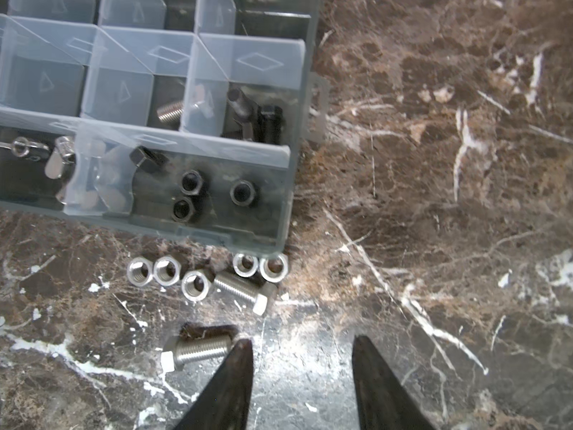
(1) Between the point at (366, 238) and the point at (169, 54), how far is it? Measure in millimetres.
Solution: 205 millimetres.
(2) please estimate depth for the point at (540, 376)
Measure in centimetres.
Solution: 17.0 centimetres.
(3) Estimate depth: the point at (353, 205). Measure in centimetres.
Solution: 19.9 centimetres.
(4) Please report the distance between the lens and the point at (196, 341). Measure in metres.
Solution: 0.205 metres.
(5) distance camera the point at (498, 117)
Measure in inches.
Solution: 7.2 inches.
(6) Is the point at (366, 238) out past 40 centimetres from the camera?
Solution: No.
